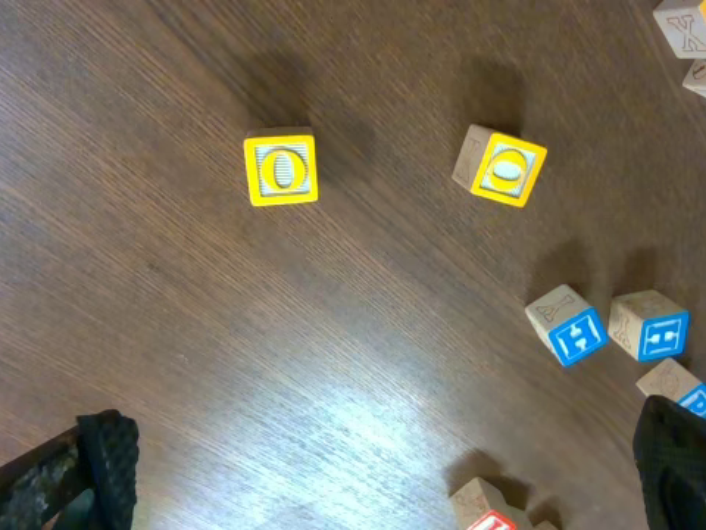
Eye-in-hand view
How far in front of the end effector tip, along its axis, is the pale square-edged wooden cube at pixel (x=650, y=321) (mm)?
Close to 164 mm.
How far must I push the gripper forward so the fingertips line up with the yellow-faced wooden block at pixel (x=277, y=147) (mm)?
137 mm from the fingertips.
Which way in the onboard image, up or down, gets the tool pointing at the yellow-faced wooden block at pixel (x=277, y=147)?
It has to go up to point at the yellow-faced wooden block at pixel (x=277, y=147).
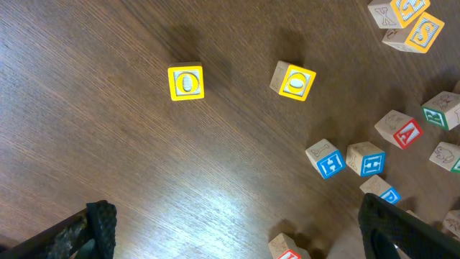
How far in front of the end effector tip, along its axis, is the pale square-edged wooden cube at pixel (x=398, y=128) (mm)?
Close to 173 mm.
How far must I push the gripper forward so the fingertips line up with the yellow-faced wooden block at pixel (x=184, y=72) (mm)?
137 mm from the fingertips.
Which way in the onboard image, up or down, gets the tool pointing at the yellow-faced wooden block at pixel (x=184, y=72)?
It has to go up to point at the yellow-faced wooden block at pixel (x=184, y=72).
